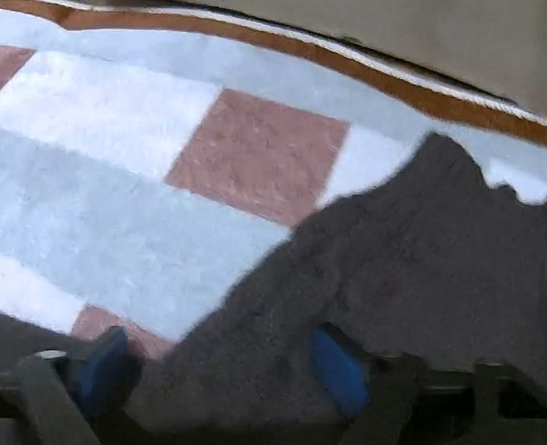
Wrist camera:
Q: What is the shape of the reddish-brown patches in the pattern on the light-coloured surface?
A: Roughly square
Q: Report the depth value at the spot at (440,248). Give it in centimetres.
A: approximately 17.8 centimetres
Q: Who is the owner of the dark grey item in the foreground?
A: The photo does not show who owns it, so I cannot tell.
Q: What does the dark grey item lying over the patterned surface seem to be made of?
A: Soft fabric
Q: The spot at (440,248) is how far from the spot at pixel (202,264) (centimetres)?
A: approximately 9.8 centimetres
